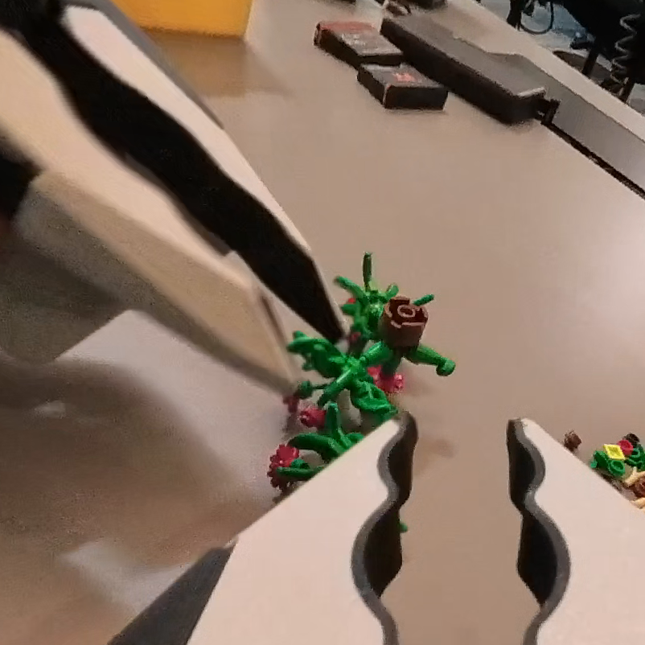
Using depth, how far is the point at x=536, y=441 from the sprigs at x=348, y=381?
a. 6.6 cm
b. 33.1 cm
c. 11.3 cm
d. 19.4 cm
c

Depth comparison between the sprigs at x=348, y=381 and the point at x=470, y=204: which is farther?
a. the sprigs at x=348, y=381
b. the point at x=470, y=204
b

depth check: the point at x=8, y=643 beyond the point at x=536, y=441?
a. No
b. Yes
b

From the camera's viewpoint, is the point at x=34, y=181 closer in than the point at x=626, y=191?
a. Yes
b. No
a

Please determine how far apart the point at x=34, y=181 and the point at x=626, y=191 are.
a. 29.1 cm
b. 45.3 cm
b

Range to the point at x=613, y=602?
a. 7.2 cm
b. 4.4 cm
a

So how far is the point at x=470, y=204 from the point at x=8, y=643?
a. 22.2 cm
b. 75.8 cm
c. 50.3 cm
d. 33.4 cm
d

